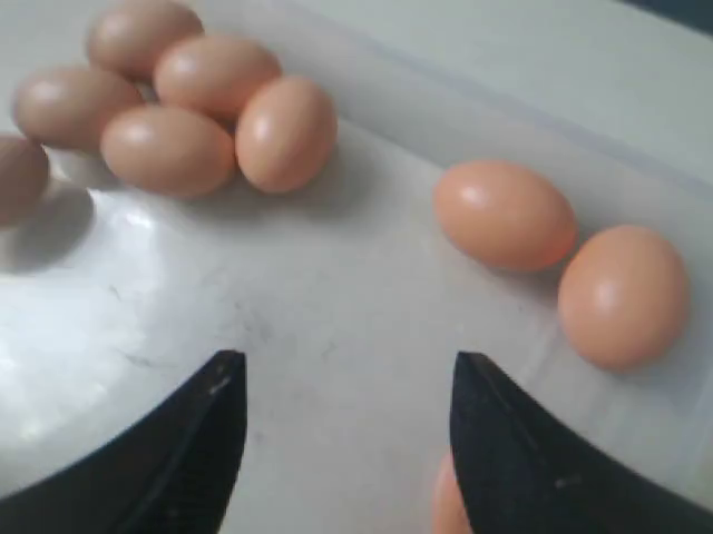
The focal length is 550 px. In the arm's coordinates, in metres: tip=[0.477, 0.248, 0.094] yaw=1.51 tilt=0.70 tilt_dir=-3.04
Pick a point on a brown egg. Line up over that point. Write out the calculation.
Brown egg: at (625, 284)
Going straight down, the gripper lands at: (382, 411)
Gap right in the picture ~ 0.087 m
Gap up in the picture ~ 0.041 m
Picture right, in the arm's axes = (cos(yaw), sin(yaw)) = (cos(1.51), sin(1.51)) = (0.061, 0.998)
Picture up, in the arm's axes = (-sin(yaw), cos(yaw)) = (-0.998, 0.061)
Move = gap right * picture right + gap up * picture up = 0.087 * (0.061, 0.998) + 0.041 * (-0.998, 0.061) = (-0.036, 0.089) m
Target = tip + move = (0.477, 0.248) + (-0.036, 0.089) = (0.441, 0.337) m
Distance to move = sqrt((-0.036)**2 + 0.089**2) = 0.096 m
Already lined up (within 0.02 m)? 0.096 >= 0.02, so no
